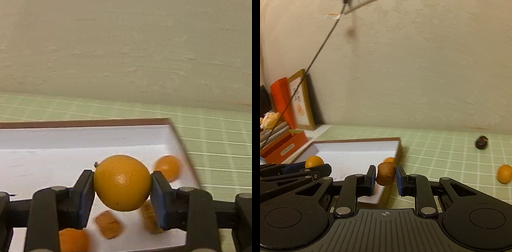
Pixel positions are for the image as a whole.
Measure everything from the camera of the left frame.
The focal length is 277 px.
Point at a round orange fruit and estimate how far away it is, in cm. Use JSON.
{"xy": [122, 183], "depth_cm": 13.6}
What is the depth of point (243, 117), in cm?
48.6
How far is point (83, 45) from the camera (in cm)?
51.2
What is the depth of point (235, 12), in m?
0.444
